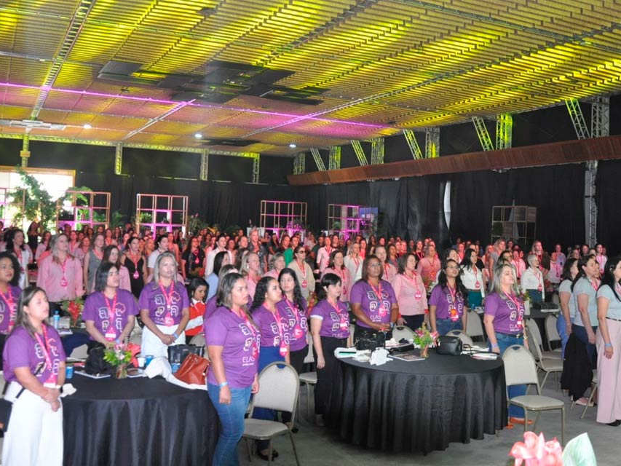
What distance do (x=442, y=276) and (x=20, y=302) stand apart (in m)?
4.56

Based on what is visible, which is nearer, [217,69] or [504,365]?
[504,365]

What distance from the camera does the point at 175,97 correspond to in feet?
48.5

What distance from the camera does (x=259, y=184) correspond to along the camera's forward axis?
26.3m

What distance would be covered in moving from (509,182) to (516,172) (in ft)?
1.08

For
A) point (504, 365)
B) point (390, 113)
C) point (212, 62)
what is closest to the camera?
point (504, 365)

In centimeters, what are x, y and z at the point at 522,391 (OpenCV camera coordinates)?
(202, 151, 645)

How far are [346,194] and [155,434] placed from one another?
19.3 meters

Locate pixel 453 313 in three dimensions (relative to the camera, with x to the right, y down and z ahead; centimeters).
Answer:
(158, 89, 750)

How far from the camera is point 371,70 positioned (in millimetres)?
11928

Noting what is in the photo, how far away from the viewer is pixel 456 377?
5.36 meters

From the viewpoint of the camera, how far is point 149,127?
19912mm

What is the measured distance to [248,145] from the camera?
916 inches

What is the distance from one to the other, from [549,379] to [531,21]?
4725 millimetres

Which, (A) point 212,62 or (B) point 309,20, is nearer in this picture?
(B) point 309,20

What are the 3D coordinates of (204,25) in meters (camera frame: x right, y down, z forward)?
(-1.45, -2.86, 9.55)

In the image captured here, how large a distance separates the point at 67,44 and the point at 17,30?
2.80 ft

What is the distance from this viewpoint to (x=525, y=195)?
51.6ft

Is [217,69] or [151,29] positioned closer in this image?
[151,29]

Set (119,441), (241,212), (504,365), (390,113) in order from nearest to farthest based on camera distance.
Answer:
1. (119,441)
2. (504,365)
3. (390,113)
4. (241,212)

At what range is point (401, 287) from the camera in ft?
27.6

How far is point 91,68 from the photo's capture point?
12.6m

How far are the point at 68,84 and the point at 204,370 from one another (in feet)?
36.3
